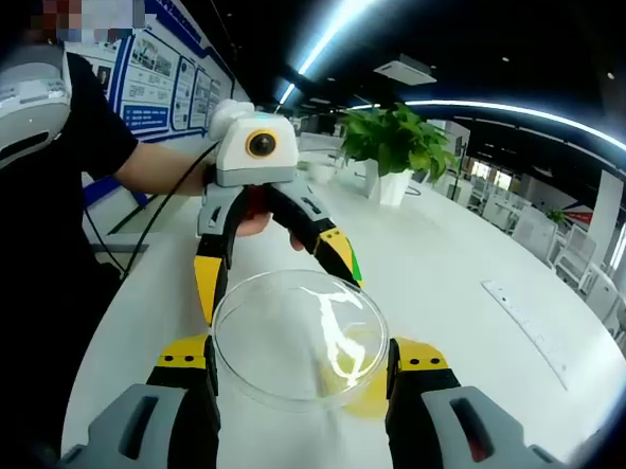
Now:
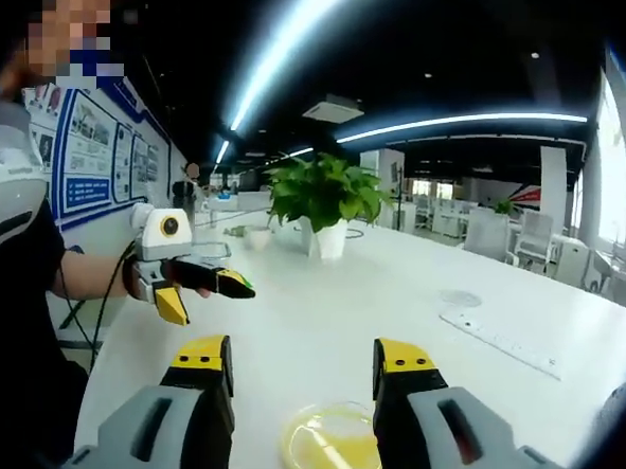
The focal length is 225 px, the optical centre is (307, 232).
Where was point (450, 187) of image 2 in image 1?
[509, 179]
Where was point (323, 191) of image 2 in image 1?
[395, 138]
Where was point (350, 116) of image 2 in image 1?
[422, 81]
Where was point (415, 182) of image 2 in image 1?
[476, 163]
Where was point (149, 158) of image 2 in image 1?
[211, 91]
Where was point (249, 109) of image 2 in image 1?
[319, 56]
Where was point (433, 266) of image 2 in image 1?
[481, 241]
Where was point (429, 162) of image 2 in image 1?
[493, 147]
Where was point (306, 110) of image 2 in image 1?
[378, 66]
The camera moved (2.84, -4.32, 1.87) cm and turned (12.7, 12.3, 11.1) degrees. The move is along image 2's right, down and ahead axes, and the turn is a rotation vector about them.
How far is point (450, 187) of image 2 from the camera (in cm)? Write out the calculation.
Match in image 1: (509, 179)
Lens distortion: too large to triangulate
Depth by eye ≈ 432.4 cm
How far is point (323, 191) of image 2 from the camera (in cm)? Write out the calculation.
Match in image 1: (395, 138)
Lens distortion: too large to triangulate
Depth by eye ≈ 57.8 cm
